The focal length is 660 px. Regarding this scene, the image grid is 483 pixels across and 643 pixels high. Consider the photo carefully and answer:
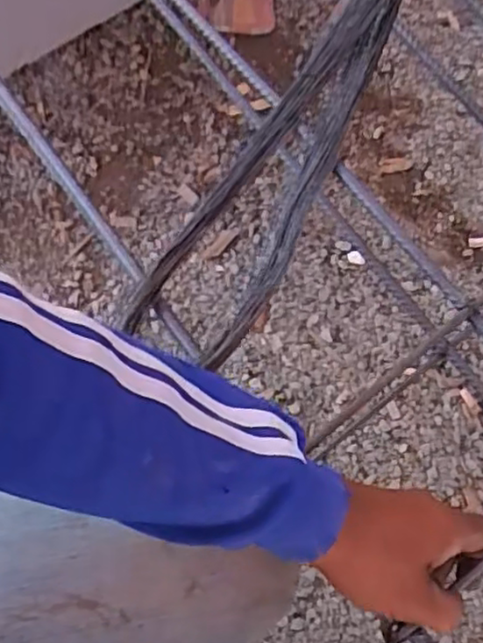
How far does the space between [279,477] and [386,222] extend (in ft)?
0.683

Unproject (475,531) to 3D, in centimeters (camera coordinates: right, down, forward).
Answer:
(14.2, 12.8, 37.6)

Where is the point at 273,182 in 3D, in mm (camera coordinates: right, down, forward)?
(41, -157, 772)

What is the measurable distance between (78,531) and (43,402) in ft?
0.470

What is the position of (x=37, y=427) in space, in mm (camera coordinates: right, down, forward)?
(-79, 44, 276)

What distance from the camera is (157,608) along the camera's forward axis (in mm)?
378

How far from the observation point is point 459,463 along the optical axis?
0.645 metres

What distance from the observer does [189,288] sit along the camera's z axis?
722mm

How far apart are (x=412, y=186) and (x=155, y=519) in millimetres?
554

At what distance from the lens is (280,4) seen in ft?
2.755

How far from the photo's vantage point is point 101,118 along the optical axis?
78.4cm

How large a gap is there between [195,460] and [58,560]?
0.121 metres

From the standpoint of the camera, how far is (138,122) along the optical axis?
0.785 metres

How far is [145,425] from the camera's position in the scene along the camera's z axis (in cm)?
30.0

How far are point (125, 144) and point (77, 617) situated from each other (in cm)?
54.8

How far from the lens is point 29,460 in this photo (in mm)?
281

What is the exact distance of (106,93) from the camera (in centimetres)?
79.5
